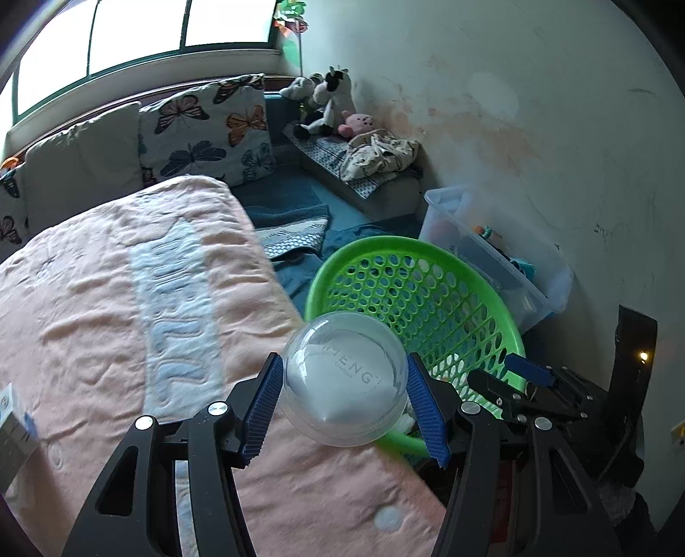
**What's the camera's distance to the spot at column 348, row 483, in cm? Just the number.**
15.2

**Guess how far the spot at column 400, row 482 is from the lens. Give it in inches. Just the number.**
6.1

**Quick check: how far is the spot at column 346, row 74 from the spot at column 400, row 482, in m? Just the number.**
1.297

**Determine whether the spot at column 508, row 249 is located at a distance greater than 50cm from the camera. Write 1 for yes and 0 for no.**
1

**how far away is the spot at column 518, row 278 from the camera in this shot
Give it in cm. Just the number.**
46.1

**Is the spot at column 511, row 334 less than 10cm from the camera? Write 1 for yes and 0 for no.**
0

